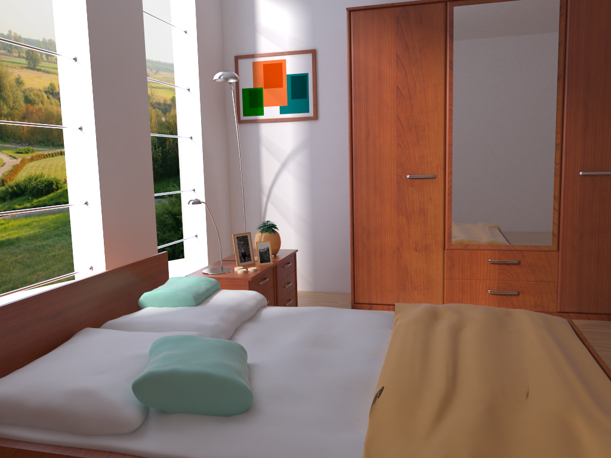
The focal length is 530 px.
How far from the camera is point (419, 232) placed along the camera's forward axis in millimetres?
3466

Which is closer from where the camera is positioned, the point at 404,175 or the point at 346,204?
the point at 404,175

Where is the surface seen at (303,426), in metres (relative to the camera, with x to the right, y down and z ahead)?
(-0.01, 0.53, 1.41)

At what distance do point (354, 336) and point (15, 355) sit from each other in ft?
4.05

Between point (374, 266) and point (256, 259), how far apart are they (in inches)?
33.1

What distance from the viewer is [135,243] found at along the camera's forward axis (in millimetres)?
2975

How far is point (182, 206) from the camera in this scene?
387cm

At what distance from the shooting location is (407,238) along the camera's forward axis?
349cm

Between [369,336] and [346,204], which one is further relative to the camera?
[346,204]

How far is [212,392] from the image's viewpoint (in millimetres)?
1476

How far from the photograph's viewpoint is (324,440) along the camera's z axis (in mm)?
1331

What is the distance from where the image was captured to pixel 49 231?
4788mm

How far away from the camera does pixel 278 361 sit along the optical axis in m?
1.85

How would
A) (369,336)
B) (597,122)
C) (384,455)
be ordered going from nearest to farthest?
(384,455)
(369,336)
(597,122)

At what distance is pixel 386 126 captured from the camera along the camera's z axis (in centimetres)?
343

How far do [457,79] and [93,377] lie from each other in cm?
269

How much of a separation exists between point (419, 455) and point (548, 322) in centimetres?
125

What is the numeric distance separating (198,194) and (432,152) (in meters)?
1.67

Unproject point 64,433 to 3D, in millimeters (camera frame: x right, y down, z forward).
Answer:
(-652, 554, 1433)

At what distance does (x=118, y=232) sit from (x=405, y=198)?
1784 mm

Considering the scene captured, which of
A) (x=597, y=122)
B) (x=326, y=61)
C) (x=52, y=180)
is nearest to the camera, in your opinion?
(x=597, y=122)

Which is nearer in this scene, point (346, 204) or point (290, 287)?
point (290, 287)

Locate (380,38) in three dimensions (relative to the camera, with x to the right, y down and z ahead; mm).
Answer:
(481, -1215, 3373)
